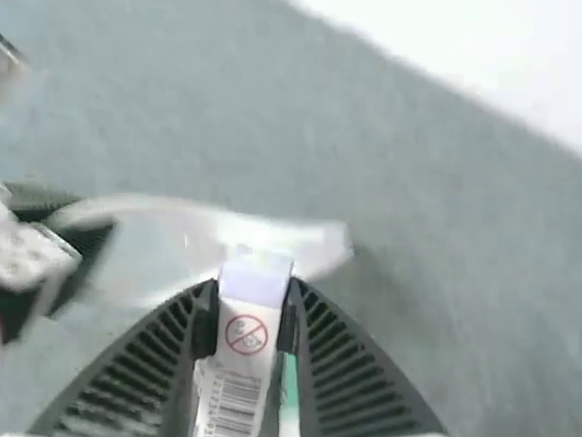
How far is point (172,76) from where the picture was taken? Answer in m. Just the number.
0.550
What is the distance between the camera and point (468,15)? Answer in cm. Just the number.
54.9
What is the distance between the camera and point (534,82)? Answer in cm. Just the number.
54.7
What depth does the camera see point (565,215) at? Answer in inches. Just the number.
18.7
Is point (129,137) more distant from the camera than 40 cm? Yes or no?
Yes
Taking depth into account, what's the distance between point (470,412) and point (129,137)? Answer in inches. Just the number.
15.6
